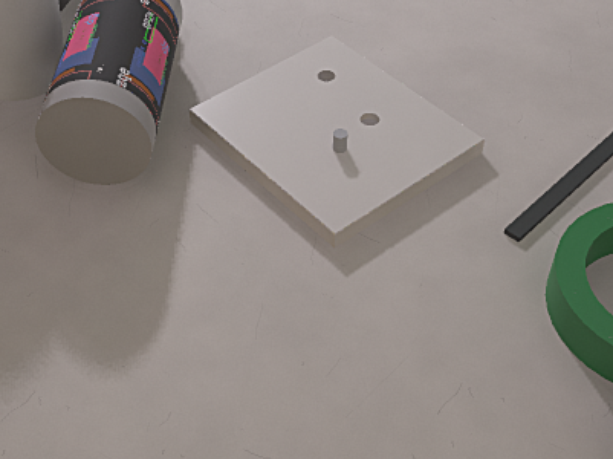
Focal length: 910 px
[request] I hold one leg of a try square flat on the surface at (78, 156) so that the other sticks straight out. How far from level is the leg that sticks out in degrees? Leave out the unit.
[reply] 0
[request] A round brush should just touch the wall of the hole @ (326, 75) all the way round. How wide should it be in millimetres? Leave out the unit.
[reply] 11
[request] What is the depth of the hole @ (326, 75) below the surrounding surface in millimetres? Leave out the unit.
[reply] 8
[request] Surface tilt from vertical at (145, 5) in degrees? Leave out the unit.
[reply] 57
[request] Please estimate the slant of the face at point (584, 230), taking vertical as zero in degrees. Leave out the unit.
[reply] 90
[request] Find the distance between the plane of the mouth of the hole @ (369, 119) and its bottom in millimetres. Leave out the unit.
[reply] 5
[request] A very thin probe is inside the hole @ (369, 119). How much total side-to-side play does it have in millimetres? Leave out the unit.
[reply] 11
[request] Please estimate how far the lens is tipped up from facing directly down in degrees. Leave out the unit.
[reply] 42
